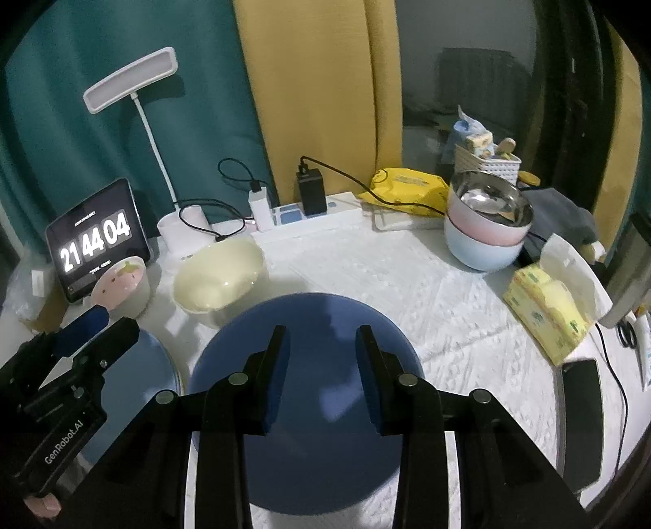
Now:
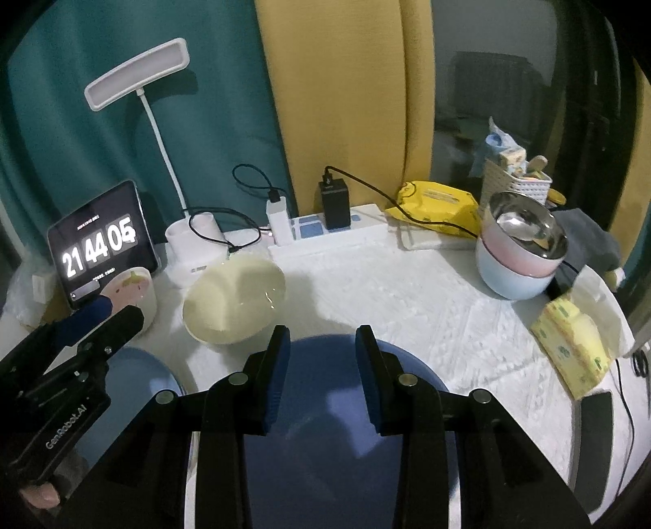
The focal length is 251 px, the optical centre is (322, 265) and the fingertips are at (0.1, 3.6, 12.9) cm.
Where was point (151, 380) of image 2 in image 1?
[145, 357]
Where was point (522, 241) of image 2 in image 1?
[487, 214]
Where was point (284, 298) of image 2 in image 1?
[265, 277]
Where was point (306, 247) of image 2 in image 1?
[286, 232]
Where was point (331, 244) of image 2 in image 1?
[309, 229]
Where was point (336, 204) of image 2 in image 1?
[312, 192]
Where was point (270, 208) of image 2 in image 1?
[252, 197]
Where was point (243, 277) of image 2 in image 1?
[228, 259]
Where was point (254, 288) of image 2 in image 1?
[237, 271]
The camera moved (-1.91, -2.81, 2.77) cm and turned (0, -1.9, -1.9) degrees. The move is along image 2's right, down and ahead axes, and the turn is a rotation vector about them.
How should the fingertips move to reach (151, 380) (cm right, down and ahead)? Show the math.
Match in image 1: (145, 357)
Lens distortion: too large to triangulate
Estimated depth ≈ 22.0 cm
Right of the camera ≈ -19.9 cm
Down from the camera ≈ 13.4 cm
From the fingertips = (right, down, depth) − fingertips = (-19.9, 13.4, 22.0) − (0.1, 3.6, 12.9) = (-20.0, 9.8, 9.1) cm
Between the fingers? no
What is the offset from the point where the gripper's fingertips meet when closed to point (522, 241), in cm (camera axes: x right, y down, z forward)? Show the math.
Match in image 1: (487, 214)
Lens distortion: too large to triangulate
Estimated depth ≈ 22.8 cm
Right of the camera ≈ 23.9 cm
Down from the camera ≈ -2.9 cm
From the fingertips = (right, down, depth) − fingertips = (23.9, -2.9, 22.8) − (0.1, 3.6, 12.9) = (23.8, -6.5, 9.9) cm
Between the fingers? no
